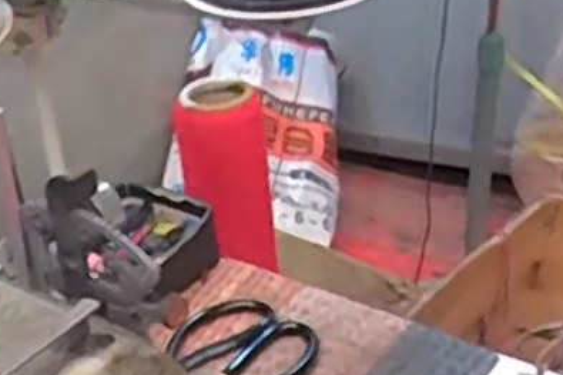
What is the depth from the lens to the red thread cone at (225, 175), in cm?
97.6
